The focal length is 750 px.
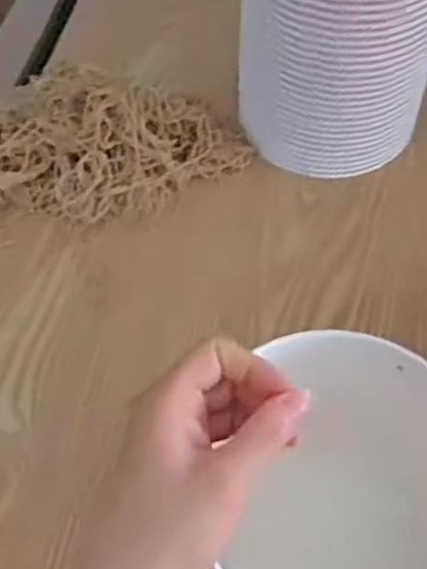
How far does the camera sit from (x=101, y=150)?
0.646 metres

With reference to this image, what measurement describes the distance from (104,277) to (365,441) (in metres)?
0.263

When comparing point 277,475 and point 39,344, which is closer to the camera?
point 277,475

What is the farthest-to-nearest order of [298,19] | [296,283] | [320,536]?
[296,283]
[298,19]
[320,536]

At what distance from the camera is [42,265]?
63.4 cm

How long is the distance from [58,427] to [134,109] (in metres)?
0.273

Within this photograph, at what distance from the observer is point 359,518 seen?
48.1cm

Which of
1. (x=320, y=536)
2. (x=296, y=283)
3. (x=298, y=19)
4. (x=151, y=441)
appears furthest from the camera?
(x=296, y=283)

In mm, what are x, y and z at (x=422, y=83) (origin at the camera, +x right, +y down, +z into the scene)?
(177, -171, 634)

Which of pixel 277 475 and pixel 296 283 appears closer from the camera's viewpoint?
pixel 277 475

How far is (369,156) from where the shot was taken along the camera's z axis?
64.5 cm

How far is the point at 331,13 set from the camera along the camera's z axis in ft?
1.828

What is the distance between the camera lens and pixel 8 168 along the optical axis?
2.139 feet

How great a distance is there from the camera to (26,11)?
32.60 inches

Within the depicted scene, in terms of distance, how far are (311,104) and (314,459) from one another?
29.5cm

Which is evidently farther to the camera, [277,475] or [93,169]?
[93,169]

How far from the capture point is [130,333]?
24.26 inches

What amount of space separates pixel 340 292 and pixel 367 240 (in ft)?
0.197

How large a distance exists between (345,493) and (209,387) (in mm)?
195

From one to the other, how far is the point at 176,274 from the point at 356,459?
0.233m

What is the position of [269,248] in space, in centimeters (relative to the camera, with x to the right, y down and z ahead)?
(4.8, -3.1, 65.1)

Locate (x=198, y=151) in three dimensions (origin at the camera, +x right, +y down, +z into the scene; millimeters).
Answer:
(-14, -121, 676)

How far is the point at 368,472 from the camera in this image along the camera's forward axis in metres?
0.481
